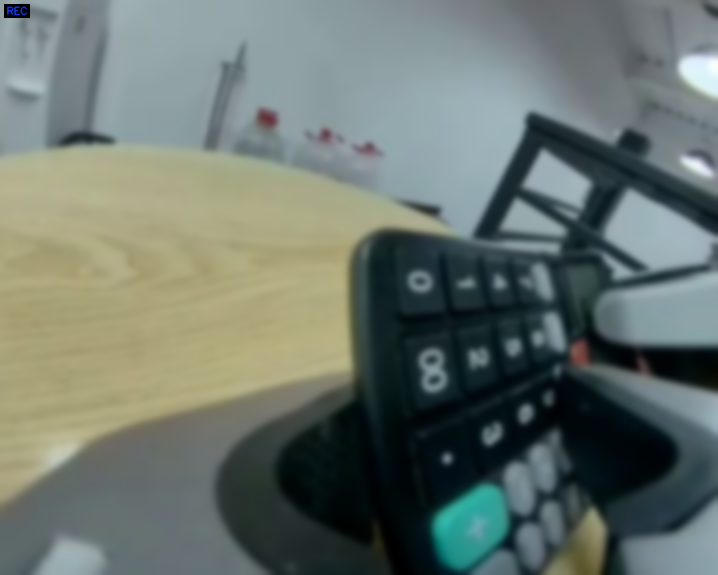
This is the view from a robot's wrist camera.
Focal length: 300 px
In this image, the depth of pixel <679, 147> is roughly 2.44 m.
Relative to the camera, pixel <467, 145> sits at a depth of 2.03 m.
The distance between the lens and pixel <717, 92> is 0.70 m.
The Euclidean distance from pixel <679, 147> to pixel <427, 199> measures 4.42 m.
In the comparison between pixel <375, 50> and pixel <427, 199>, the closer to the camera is pixel <375, 50>.
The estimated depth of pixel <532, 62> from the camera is 1.67 m.
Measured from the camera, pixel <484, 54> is 1.53 m away.
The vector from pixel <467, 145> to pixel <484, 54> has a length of 0.71 m.
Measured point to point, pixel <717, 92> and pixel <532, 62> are 1.44 m apart.
